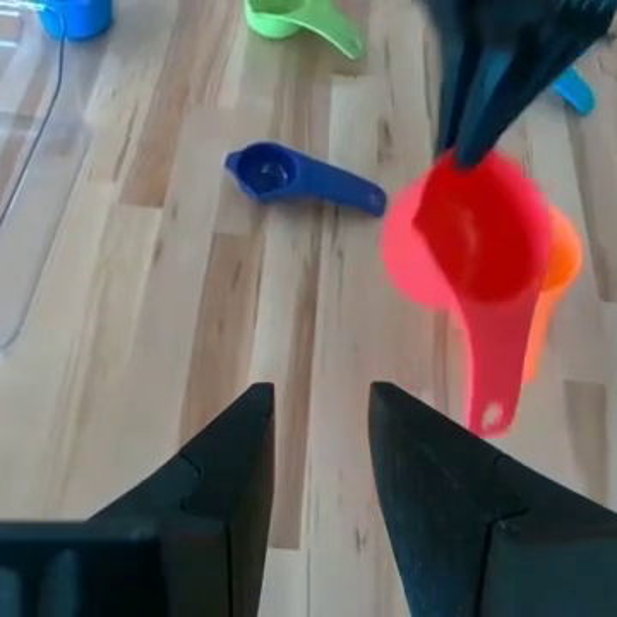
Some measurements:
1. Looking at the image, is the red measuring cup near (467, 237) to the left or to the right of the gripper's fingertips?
right
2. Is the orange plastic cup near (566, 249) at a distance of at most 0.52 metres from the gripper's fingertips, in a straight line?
yes
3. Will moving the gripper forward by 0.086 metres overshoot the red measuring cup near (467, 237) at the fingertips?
no
